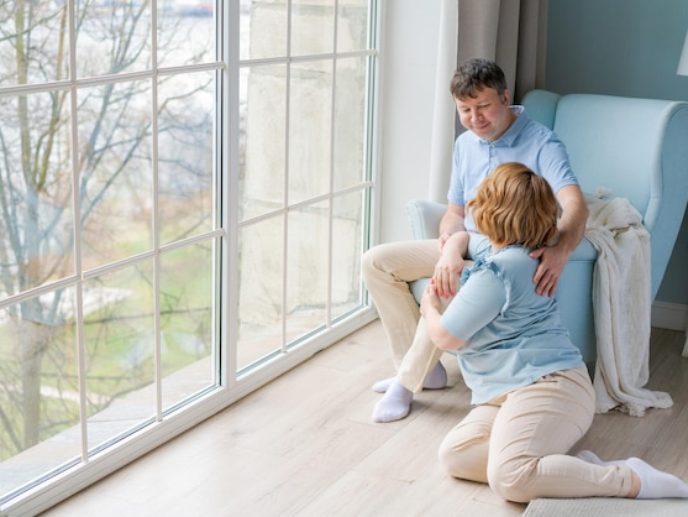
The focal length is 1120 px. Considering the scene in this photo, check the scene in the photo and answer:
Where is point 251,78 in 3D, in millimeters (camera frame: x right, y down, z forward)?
(-277, -538, 3354)

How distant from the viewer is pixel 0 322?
8.27 ft

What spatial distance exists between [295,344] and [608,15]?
5.63 feet

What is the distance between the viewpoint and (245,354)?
355 cm

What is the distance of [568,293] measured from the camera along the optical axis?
3.28m

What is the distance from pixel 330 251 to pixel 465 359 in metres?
1.05

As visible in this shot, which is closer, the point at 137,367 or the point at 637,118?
the point at 137,367

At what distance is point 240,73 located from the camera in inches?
129

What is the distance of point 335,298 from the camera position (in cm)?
408

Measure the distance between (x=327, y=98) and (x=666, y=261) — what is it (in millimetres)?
1245

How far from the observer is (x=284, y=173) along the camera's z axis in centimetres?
356

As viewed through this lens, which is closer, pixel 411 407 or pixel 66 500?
pixel 66 500

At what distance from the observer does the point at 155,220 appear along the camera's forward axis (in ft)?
9.71

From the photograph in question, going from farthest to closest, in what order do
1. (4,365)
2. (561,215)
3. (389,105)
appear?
(389,105), (561,215), (4,365)

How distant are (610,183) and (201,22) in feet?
4.75

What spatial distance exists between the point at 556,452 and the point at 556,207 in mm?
620

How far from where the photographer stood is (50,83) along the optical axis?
2.54 metres

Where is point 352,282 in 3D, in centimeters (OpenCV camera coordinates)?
(3, 9, 420)

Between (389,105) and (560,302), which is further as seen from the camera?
(389,105)

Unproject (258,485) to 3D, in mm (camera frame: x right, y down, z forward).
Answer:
(-215, 572, 2826)

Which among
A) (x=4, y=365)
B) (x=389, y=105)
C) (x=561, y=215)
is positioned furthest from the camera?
(x=389, y=105)

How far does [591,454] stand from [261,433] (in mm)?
912

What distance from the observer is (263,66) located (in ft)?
11.2
